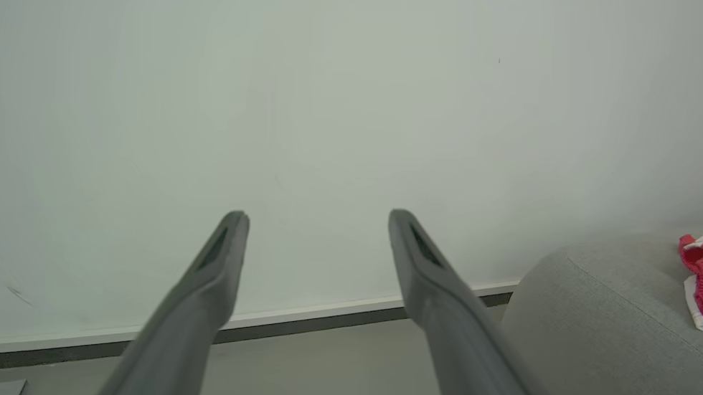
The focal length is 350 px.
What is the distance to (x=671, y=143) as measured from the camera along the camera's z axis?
924mm

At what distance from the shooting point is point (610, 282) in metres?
0.54

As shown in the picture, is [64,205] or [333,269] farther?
[333,269]

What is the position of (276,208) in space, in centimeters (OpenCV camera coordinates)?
(-14.1, 2.0, 64.9)

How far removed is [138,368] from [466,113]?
717 mm

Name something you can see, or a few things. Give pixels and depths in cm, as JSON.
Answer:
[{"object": "grey seat", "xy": [624, 335], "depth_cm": 48.8}]

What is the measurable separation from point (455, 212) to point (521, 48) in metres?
0.34

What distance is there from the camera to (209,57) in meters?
0.51

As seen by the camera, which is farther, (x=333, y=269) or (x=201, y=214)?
(x=333, y=269)

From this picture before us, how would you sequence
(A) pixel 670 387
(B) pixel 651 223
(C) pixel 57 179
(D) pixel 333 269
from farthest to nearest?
(B) pixel 651 223, (D) pixel 333 269, (C) pixel 57 179, (A) pixel 670 387

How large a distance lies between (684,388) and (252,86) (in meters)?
0.68

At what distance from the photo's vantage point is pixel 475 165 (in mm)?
759

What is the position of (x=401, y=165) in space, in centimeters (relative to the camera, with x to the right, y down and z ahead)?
(9.6, -6.2, 70.1)

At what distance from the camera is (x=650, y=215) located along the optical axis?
1.02 m

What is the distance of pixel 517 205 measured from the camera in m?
0.85

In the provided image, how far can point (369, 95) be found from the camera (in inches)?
24.41

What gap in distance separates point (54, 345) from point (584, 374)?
35.35 inches

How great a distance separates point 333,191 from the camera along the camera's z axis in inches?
26.54
